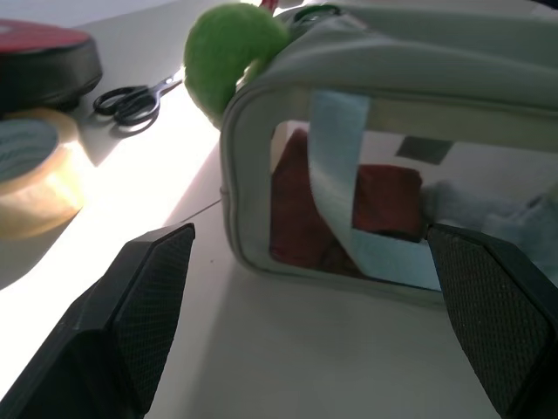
How far does point (x=457, y=278) lie from the point of view of this shot? (Unit: mm) Answer in a sentence.
The camera is 86 millimeters from point (x=457, y=278).
How far is point (x=247, y=266) from me, looking through this camera? (Unit: mm) Tell me briefly.
250 millimeters.
Tell me the distance from the viewpoint to point (x=139, y=118). (Unit: mm) Tell me briefly.
Around 406 millimeters.
Estimate how far point (x=161, y=221) lies from point (x=139, y=118) in the physical scene. (Unit: mm) Tell me briefly.
Estimated: 162 millimeters.
How far from the camera would you say point (x=248, y=174) is? (Unit: mm) Answer in a sentence.
It's roughly 194 millimeters from the lens.
What's the length of the vector from point (x=457, y=278) to point (x=313, y=266)? (Unit: mm) Tell me briefly.
Approximately 157 millimeters.
